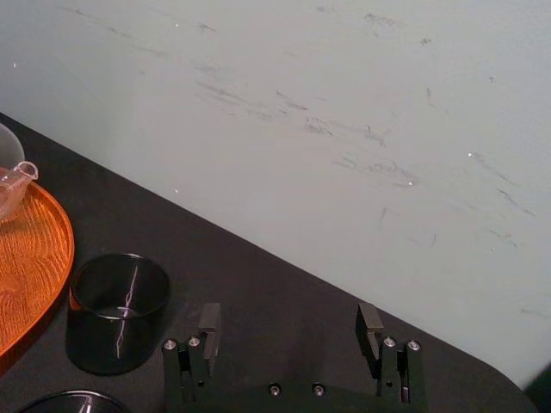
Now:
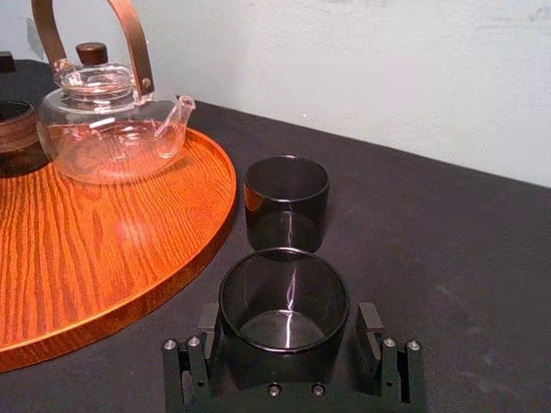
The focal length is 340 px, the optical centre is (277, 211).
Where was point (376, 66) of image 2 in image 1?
[250, 167]
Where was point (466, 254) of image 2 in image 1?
[292, 374]
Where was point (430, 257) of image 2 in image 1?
[259, 377]
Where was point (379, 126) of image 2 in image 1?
[244, 220]
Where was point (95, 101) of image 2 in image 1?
out of view
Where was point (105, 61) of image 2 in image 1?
out of view
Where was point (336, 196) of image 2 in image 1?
[183, 294]
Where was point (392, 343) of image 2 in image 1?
on the gripper
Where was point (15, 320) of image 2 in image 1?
out of view
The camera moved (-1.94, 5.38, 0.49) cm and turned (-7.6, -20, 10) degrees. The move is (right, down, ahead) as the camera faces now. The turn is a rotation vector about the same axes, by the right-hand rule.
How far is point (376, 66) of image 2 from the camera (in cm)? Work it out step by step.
Match in image 1: (250, 167)
Lens distortion: small
Without the rotation = (250, 167) rotated by (7.6, 20, -10) degrees = (359, 113)
Shift in y = 113 - 66 = 47 px
Pixels from centre = 113 - 211 = -98 px
Depth = (focal length · move down - pixels from centre · move ahead) / shift = (340 · 5.38 - (-98) · 0.49) / 47 = (1829.2 - (-48.02)) / 47 = 1877.22 / 47 = 39.9 cm
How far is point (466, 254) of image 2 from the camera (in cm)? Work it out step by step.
Match in image 1: (292, 374)
Lens distortion: small
Without the rotation = (292, 374) rotated by (7.6, 20, -10) degrees = (440, 318)
Shift in y = 318 - 254 = 64 px
Pixels from centre = 318 - 211 = 107 px
Depth = (focal length · move down - pixels from centre · move ahead) / shift = (340 · 5.38 - 107 · 0.49) / 64 = (1829.2 - 52.43) / 64 = 1776.77 / 64 = 27.8 cm
